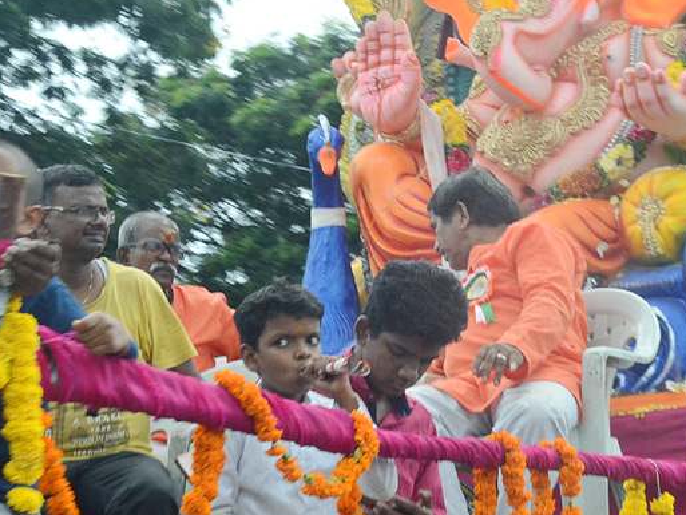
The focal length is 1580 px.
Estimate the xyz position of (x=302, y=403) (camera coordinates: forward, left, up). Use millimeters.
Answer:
(3336, 85, -308)

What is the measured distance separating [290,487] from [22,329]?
100 cm

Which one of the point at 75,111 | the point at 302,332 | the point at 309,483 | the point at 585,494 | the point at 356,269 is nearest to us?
the point at 309,483

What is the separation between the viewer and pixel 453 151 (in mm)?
8593

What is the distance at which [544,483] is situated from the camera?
3.58m

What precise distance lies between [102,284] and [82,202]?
0.71 ft

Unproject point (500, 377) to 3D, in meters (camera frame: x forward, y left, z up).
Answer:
(5.11, -0.51, -0.39)

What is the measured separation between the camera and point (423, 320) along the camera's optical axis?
3702 millimetres

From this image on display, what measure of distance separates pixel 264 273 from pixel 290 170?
3.30ft

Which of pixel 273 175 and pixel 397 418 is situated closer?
pixel 397 418

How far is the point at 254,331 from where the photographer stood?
3577 mm

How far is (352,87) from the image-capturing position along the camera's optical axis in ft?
29.2

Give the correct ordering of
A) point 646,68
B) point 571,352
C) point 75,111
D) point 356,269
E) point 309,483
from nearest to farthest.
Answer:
point 309,483
point 571,352
point 646,68
point 356,269
point 75,111

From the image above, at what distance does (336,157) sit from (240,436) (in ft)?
18.8

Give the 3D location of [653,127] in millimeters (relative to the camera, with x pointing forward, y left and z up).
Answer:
(7614, -1498, 626)

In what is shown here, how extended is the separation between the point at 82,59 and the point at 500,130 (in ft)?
15.3

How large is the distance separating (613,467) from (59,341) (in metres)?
1.70

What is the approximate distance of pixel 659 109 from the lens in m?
7.51

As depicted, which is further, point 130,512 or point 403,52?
point 403,52

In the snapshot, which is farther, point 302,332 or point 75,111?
point 75,111

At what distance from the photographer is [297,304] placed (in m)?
3.53

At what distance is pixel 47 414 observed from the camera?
8.84 ft

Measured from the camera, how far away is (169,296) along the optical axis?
5436 mm
